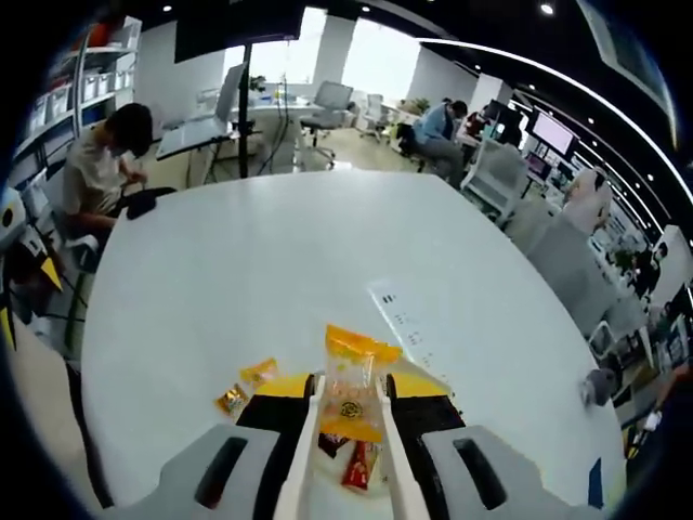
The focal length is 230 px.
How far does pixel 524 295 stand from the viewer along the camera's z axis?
486 mm

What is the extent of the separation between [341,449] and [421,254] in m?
0.415

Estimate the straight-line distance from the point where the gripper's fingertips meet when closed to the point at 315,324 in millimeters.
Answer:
217

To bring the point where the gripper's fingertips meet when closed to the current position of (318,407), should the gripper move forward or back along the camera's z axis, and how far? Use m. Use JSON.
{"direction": "back", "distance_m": 0.051}

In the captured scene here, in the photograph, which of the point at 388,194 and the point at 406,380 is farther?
the point at 388,194

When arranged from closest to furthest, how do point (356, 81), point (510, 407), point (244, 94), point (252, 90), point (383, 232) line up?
1. point (510, 407)
2. point (383, 232)
3. point (244, 94)
4. point (252, 90)
5. point (356, 81)

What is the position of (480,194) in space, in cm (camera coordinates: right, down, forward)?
(107.3, -60.0, 162.0)

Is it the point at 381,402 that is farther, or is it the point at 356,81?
the point at 356,81

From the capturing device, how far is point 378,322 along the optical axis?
14.01 inches

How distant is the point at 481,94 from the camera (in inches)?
148.27

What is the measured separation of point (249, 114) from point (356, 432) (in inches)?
83.46

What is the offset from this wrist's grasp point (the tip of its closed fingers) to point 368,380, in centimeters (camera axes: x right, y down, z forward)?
(-0.1, 0.9, -1.0)

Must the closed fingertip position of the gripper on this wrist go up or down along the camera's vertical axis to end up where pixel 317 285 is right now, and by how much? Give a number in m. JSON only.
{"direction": "up", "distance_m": 0.024}

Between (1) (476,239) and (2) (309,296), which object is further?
(1) (476,239)

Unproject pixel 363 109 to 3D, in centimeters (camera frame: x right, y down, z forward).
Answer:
(24.0, -300.5, 365.3)

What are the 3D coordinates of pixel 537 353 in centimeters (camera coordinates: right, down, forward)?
(41.9, 19.5, 36.0)

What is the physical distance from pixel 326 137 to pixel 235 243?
3.593 meters

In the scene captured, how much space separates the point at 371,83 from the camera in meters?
3.595

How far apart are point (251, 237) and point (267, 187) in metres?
0.209

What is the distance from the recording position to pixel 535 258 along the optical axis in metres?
0.672

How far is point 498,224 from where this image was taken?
1565mm

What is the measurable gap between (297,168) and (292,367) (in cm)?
225.0

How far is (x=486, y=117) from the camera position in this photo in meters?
2.540

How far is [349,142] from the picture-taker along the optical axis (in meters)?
3.315

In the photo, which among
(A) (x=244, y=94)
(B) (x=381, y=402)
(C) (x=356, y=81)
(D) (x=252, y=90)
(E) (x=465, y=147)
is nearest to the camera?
(B) (x=381, y=402)

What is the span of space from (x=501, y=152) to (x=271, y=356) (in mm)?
1947

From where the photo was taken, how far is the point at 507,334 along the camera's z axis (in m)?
0.385
